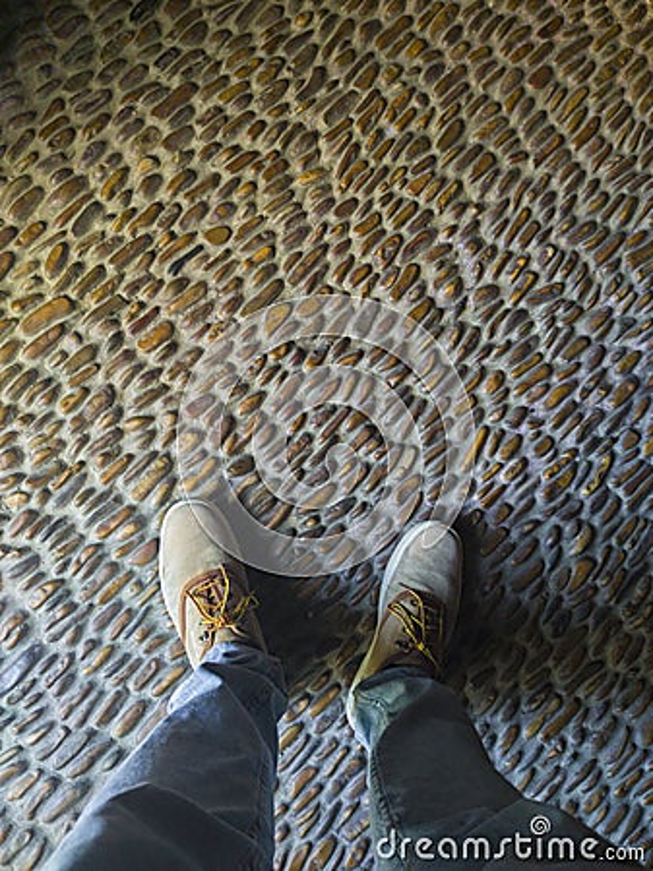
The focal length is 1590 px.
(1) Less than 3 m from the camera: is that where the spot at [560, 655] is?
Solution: Yes.
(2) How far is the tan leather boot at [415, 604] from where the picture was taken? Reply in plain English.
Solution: About 1.90 m from the camera.
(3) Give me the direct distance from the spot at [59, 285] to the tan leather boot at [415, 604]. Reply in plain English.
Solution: About 0.56 m apart.
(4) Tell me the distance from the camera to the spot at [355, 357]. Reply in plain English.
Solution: The spot at [355, 357] sits about 1.92 m away.
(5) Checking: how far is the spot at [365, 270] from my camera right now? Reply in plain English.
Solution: I'd estimate 1.91 m.
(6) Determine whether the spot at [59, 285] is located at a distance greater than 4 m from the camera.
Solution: No.
